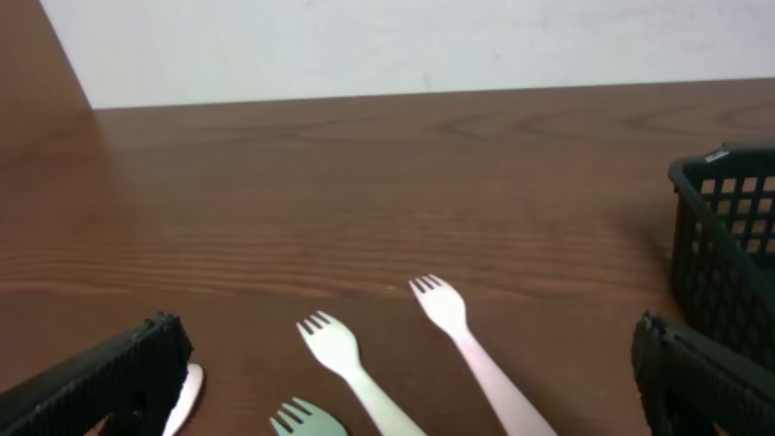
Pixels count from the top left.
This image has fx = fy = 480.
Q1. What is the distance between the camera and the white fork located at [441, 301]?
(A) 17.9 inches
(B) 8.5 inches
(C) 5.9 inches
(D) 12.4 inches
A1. (D)

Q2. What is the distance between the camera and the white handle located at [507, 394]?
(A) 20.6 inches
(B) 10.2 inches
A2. (B)

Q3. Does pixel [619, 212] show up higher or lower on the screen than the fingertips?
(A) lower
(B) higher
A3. (B)

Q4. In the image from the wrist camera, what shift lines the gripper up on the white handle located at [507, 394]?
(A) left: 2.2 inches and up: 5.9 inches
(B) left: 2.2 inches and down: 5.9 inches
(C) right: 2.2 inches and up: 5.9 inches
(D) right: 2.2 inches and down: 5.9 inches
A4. (D)

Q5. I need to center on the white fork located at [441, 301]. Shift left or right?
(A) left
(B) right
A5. (B)

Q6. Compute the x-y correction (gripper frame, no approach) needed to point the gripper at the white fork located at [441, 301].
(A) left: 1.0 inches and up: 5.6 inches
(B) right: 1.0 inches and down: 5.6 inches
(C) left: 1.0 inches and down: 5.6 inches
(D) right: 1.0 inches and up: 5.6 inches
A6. (B)

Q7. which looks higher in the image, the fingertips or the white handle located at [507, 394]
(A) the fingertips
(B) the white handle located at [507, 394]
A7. (A)

